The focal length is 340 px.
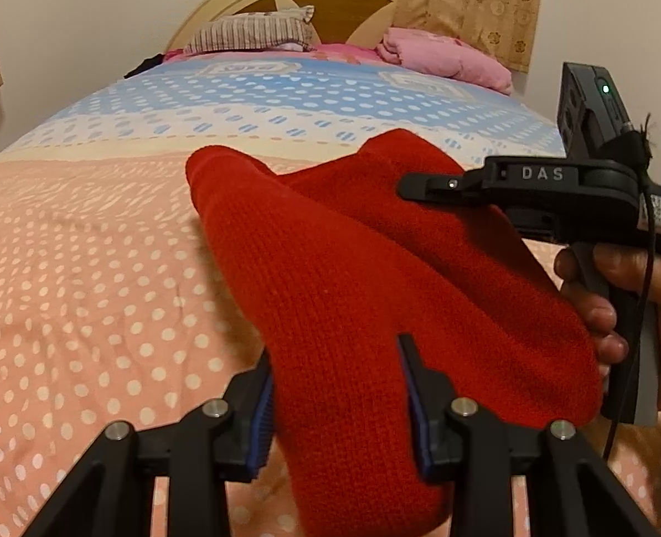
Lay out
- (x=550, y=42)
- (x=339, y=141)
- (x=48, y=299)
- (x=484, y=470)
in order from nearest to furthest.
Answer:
(x=484, y=470) < (x=48, y=299) < (x=339, y=141) < (x=550, y=42)

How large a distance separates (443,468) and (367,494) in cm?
2.3

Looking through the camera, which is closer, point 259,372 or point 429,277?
point 259,372

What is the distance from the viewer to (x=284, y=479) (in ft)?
0.480

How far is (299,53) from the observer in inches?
48.05

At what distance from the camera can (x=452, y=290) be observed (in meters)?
0.153

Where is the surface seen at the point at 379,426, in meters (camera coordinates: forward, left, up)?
(0.082, -0.013, -0.042)

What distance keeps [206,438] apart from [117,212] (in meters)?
0.312

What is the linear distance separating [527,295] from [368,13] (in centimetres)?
182.0

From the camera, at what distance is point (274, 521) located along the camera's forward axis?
0.425 feet

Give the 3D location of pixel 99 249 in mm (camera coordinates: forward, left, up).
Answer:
(249, 205, 15)

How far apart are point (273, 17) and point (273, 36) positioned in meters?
0.143

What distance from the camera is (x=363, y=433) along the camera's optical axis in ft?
0.269

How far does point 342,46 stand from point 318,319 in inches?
68.01

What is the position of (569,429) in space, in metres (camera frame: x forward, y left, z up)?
(0.061, -0.059, -0.041)

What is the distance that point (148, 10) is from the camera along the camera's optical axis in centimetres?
134.6

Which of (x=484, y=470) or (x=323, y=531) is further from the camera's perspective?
(x=323, y=531)

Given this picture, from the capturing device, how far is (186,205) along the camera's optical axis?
1.033ft

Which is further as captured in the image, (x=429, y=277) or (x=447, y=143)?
(x=447, y=143)

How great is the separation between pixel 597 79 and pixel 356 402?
0.670 feet

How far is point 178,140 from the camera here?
430 millimetres

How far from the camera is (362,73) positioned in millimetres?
934

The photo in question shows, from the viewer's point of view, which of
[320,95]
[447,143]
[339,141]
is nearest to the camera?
[339,141]
